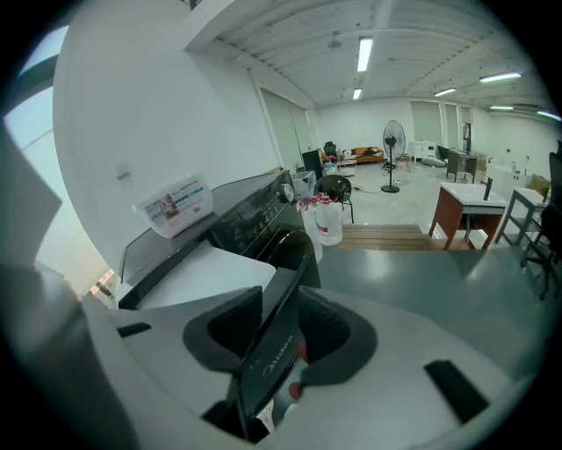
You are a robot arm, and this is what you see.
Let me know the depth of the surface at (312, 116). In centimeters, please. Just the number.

397.3

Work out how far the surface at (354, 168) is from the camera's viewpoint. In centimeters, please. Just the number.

370.2

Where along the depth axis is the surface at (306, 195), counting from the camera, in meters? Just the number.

1.715

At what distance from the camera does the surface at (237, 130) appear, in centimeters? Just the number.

127.6

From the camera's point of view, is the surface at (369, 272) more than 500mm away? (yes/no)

Yes

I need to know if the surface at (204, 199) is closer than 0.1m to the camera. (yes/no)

No

